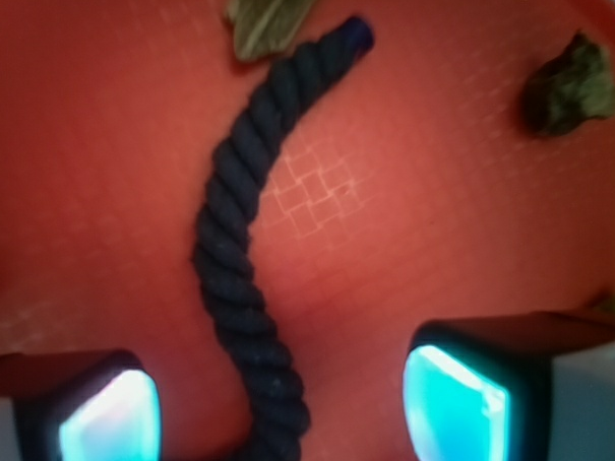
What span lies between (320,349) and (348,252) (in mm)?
34

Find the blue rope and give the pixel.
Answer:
(241, 263)

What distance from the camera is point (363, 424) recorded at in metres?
0.113

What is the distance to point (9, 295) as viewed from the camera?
3.60 inches

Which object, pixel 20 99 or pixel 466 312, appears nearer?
pixel 20 99

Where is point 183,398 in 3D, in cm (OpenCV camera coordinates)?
(-3.9, 5.4, 10.1)

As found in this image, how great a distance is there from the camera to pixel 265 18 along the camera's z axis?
9.8cm

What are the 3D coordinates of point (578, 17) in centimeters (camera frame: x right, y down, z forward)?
(12.1, -9.4, 13.7)

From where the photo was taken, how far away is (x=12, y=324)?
0.300 ft

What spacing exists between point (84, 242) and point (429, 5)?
0.145 m

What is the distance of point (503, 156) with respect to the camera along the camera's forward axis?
0.126 metres

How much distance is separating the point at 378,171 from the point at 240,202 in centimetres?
4.9

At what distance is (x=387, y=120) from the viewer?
117mm

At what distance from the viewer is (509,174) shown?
12.7cm

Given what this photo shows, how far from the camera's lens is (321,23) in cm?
11.3

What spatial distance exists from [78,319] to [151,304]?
0.023 metres
